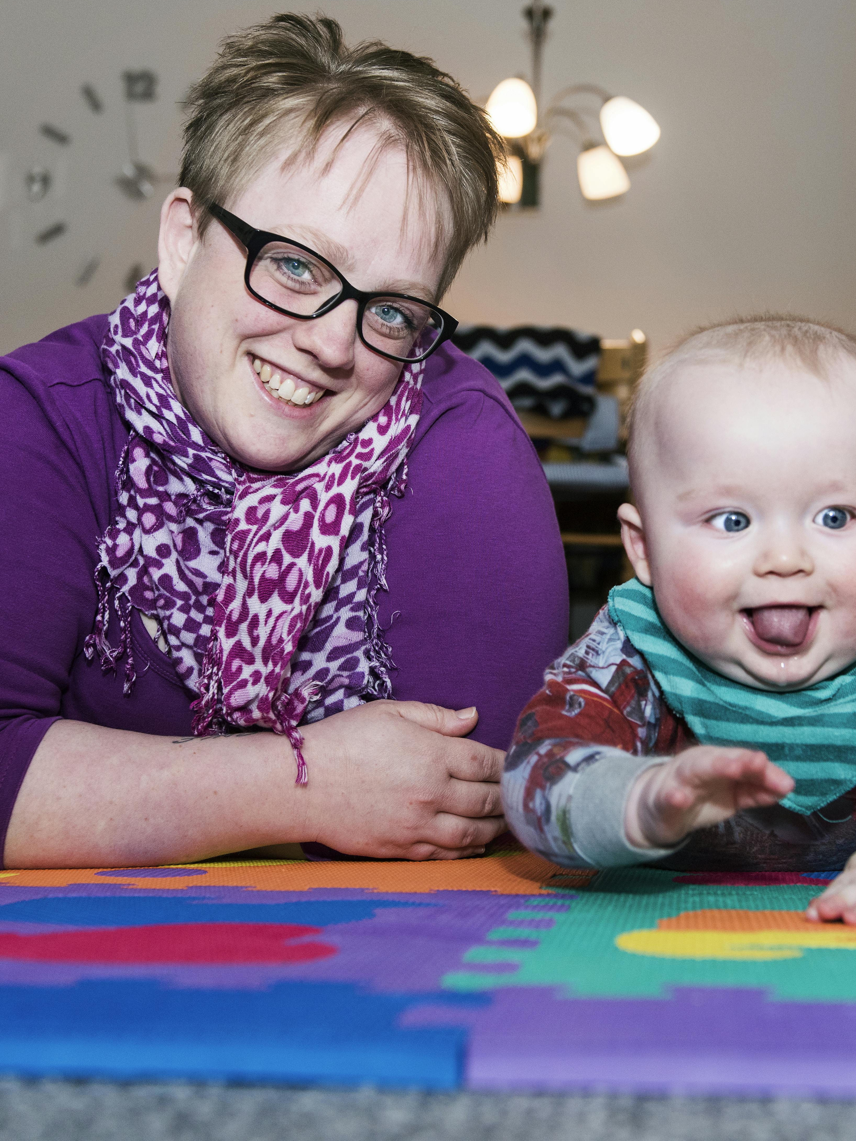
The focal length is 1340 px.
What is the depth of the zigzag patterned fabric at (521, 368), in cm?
309.4
